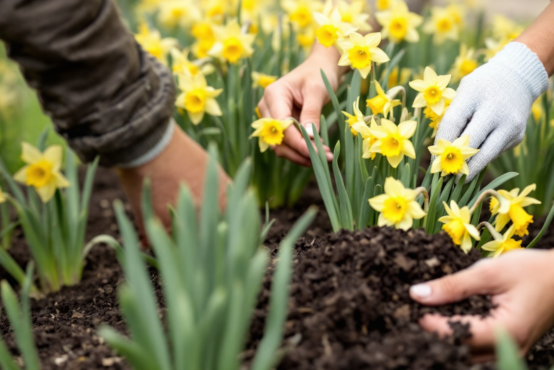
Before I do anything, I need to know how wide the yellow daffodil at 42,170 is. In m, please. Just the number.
0.068

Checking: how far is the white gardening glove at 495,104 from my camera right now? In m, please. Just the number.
0.809

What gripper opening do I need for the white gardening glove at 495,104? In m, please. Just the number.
0.083

